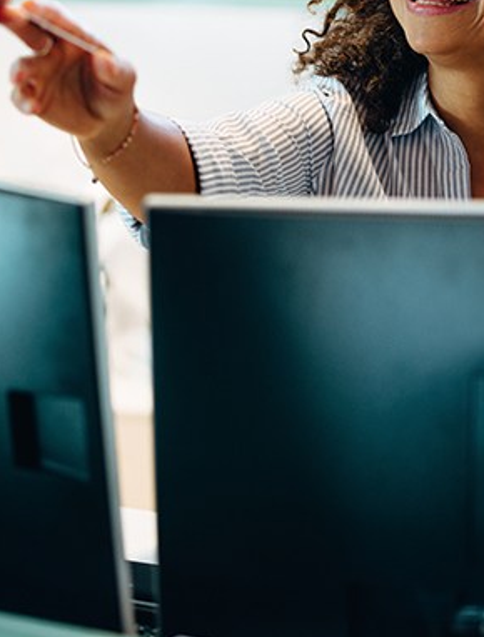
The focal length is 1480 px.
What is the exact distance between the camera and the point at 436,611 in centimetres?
110

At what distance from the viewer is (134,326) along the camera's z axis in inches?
127

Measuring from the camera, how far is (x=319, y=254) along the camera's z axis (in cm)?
103

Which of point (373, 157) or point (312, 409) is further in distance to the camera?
point (373, 157)

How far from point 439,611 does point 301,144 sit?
94 cm

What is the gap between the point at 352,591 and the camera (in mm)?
1113

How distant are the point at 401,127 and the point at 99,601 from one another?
100cm

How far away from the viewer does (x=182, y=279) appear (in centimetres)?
106

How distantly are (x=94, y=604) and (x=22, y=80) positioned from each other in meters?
0.54

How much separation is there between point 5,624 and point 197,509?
22cm

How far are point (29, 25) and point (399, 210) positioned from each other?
1.71 feet

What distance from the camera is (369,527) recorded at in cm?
108

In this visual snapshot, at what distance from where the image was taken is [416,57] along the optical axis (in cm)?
203

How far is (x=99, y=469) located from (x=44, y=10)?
1.56 feet

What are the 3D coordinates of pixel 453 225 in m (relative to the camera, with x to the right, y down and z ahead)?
(0.14, -0.06, 1.01)

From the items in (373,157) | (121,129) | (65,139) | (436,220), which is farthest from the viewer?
(65,139)

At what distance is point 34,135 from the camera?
11.3 ft

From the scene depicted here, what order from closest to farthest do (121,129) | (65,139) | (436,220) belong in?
(436,220)
(121,129)
(65,139)

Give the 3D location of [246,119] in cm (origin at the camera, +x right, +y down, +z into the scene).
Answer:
(1, -26, 191)

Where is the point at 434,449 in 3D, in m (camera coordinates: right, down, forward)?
(0.14, 0.09, 1.05)

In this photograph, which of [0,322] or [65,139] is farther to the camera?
[65,139]

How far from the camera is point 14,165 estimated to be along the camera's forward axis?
3.50 meters
